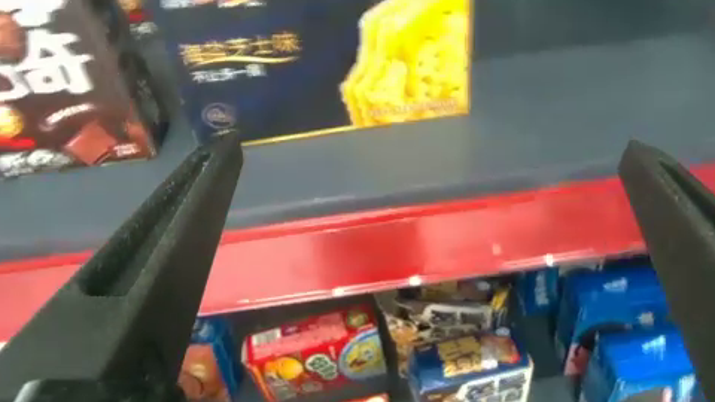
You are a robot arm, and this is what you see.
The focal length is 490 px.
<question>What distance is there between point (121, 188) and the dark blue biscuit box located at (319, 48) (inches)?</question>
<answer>About 5.1 in.</answer>
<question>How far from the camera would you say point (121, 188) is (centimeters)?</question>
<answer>About 26.8 cm.</answer>
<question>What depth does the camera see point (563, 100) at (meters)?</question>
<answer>About 0.277 m.</answer>
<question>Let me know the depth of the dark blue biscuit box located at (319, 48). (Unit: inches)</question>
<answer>About 9.6 in.</answer>
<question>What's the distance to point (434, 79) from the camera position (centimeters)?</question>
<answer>About 26.1 cm.</answer>
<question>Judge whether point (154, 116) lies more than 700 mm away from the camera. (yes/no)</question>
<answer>No.</answer>
